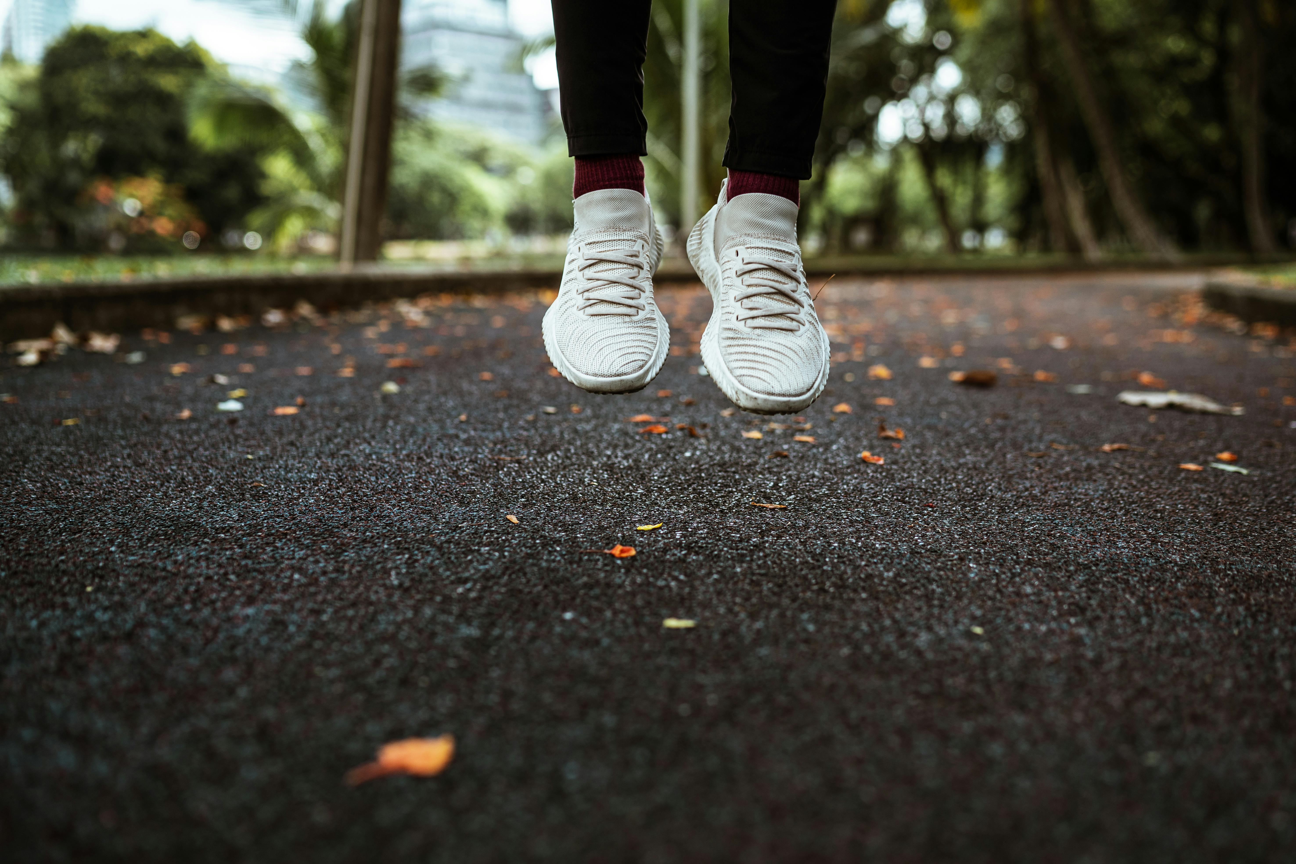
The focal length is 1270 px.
Query: Estimate how far the white sneaker @ 758,306 lies from the dry brown leaf @ 407,759 in the physical scene. I need it in cm.
Result: 47.4 centimetres.
Query: What depth would a depth sensor at the camera report for the dry brown leaf @ 407,759, in cm?
Result: 64.2 centimetres.
Query: Which object lies further away from the lens, the fallen leaf @ 1177,402 or the surface at 761,199?
Result: The fallen leaf @ 1177,402.
Query: What's the distance from my viewpoint to the shoe sole @ 712,332, in cm?
Result: 99.3 centimetres.
